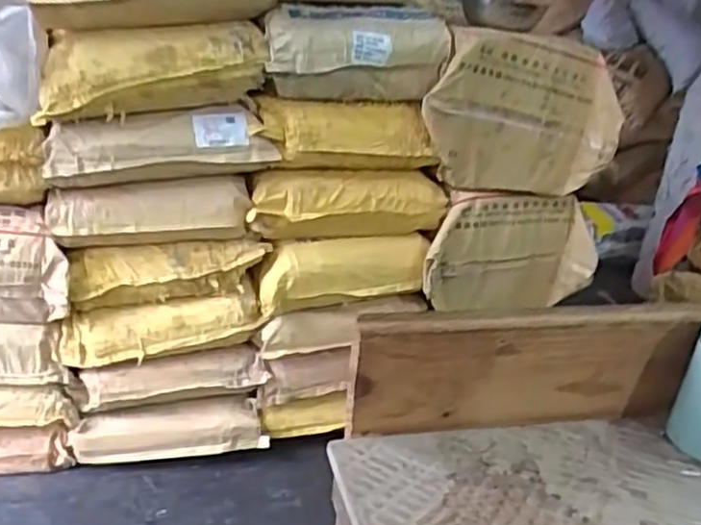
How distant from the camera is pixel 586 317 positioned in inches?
20.64

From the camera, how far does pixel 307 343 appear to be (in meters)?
1.49

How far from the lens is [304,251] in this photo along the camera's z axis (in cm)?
145.1

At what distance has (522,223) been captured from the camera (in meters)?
1.52

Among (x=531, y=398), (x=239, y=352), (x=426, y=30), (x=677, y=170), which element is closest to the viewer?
(x=531, y=398)

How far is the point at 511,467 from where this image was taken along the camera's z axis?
503 mm

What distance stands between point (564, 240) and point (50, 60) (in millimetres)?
1108

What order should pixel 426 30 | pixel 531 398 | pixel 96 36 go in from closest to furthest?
1. pixel 531 398
2. pixel 96 36
3. pixel 426 30

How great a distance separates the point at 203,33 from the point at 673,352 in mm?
996

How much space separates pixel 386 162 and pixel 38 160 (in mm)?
658

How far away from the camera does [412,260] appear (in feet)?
4.91

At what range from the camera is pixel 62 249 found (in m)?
1.31

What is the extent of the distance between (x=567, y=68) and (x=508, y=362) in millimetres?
1052

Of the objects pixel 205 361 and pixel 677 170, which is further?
pixel 677 170

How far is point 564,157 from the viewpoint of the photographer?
1.47 m

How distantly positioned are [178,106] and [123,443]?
27.96 inches

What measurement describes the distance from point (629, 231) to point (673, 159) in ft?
0.98

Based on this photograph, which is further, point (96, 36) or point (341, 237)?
point (341, 237)

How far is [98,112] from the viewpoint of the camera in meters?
1.21

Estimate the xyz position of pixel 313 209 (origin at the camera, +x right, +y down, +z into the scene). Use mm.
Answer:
(-75, -109, 1419)

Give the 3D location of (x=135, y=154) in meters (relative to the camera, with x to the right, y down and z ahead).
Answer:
(-0.393, -0.197, 1.256)

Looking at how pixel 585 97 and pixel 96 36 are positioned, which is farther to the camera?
pixel 585 97

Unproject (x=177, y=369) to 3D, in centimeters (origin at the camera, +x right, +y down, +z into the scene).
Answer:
(-36.3, 22.5, 143.4)
